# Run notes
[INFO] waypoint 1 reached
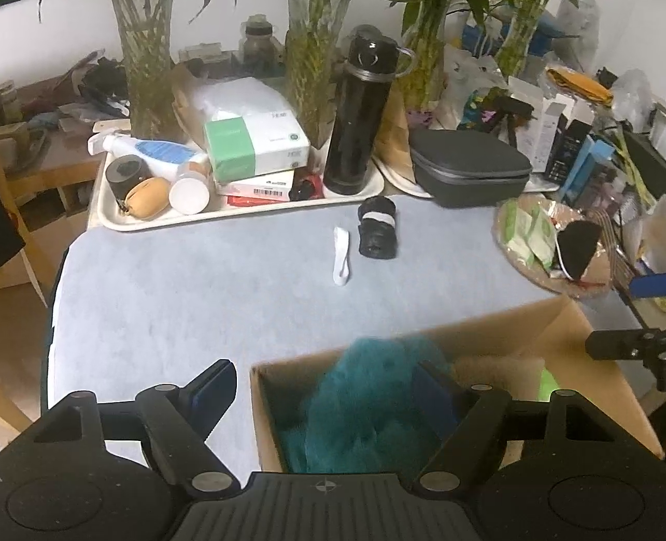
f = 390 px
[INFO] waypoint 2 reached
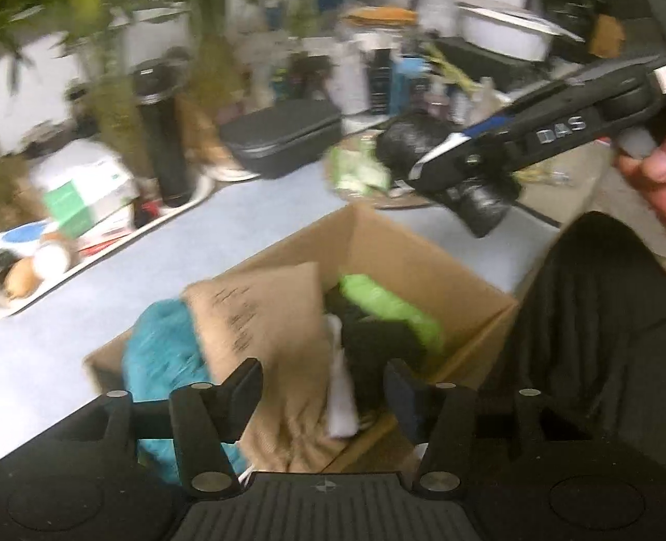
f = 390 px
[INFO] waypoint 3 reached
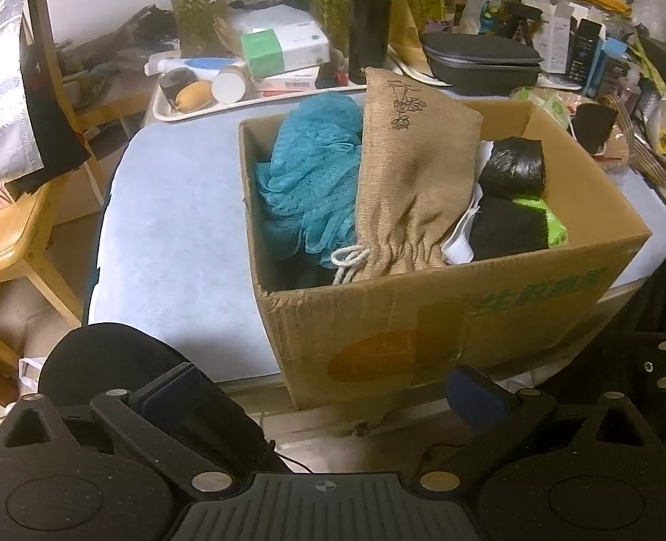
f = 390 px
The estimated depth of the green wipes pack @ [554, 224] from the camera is 250 millimetres.
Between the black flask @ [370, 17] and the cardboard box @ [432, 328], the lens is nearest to the cardboard box.
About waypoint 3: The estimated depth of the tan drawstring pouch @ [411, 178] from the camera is 206 millimetres.
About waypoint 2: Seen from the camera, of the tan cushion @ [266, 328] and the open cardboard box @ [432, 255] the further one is the open cardboard box.
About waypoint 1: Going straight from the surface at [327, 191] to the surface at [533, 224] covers 329 millimetres.
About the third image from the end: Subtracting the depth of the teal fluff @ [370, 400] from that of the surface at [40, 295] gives 465 millimetres.
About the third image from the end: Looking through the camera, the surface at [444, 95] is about 744 millimetres away.
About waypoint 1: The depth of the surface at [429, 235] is 543 millimetres.
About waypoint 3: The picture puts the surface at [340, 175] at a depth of 205 millimetres.
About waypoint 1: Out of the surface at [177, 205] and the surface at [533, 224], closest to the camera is the surface at [177, 205].
